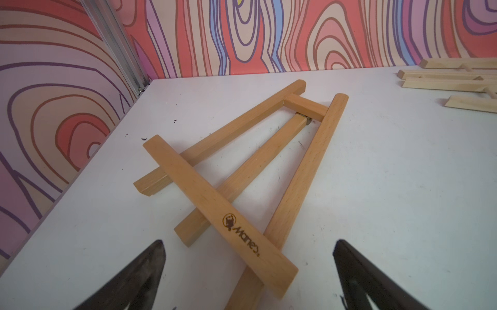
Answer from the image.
What's the along-axis gap between the gripper tips and the darker easel located at [215, 204]?
A) 0.03 m B) 0.05 m
-> B)
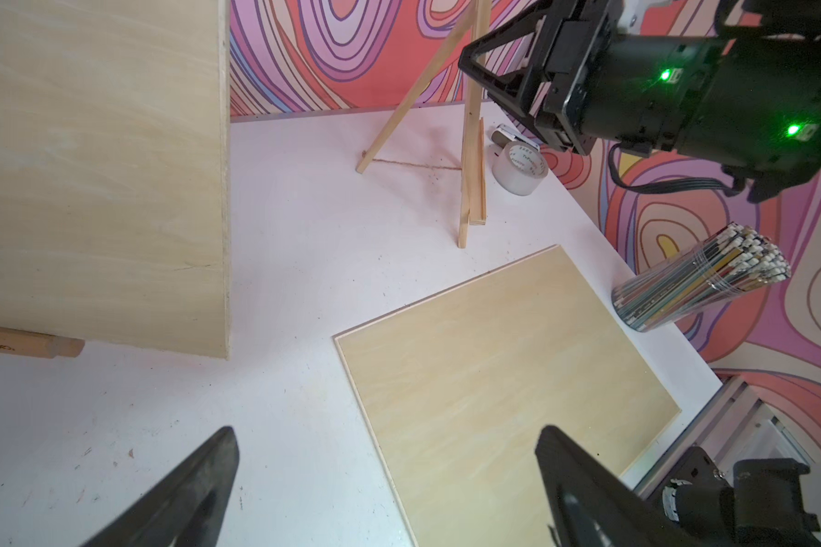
What's the along-axis gap between the gripper tips and the flat board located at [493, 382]?
A) 0.24 m B) 0.37 m
-> A)
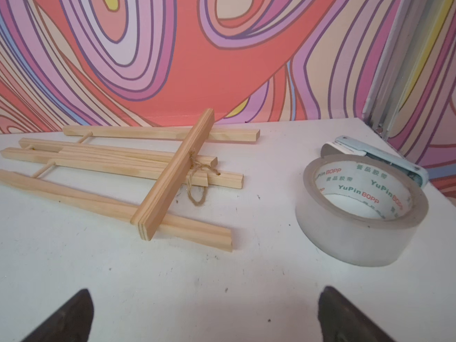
What's the along-axis gap between the gripper tips and the paler easel located at [174, 176]?
A) 0.34 m B) 0.16 m
-> B)
